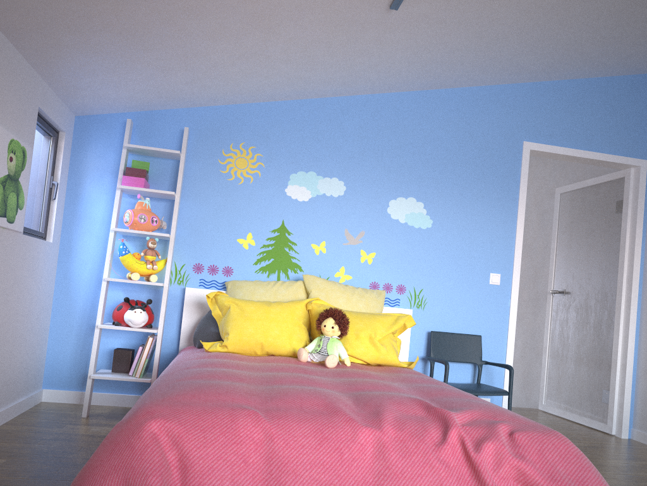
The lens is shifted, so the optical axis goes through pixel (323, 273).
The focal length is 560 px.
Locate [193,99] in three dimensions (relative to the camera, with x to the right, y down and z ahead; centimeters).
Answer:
(-84, -113, 362)

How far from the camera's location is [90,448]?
8.71 feet

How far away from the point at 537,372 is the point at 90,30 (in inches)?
192

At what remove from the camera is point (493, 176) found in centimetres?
411

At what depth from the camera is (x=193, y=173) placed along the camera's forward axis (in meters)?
3.75

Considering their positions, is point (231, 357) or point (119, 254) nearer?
point (231, 357)

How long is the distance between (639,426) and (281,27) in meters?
3.74

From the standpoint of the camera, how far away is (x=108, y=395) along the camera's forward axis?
361 cm

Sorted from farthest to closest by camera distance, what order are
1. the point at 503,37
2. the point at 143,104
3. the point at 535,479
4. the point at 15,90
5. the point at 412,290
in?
the point at 412,290 → the point at 143,104 → the point at 503,37 → the point at 15,90 → the point at 535,479

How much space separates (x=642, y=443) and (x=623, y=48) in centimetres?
278

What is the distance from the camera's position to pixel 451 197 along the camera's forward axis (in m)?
4.05

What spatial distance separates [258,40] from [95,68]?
2.91 ft

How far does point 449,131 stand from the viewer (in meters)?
4.06

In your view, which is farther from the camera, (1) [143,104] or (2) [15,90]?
(1) [143,104]

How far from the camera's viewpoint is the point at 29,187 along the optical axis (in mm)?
3149

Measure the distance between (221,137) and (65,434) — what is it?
6.80 feet

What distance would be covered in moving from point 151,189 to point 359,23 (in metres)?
1.59

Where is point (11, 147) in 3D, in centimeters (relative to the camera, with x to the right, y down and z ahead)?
(-149, -60, 266)

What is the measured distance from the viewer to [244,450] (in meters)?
1.66

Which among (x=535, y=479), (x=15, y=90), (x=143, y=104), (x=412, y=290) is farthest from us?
(x=412, y=290)

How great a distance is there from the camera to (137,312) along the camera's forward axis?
331 cm

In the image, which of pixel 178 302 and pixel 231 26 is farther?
pixel 178 302

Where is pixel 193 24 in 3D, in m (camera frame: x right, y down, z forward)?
(-0.61, -1.17, 2.62)
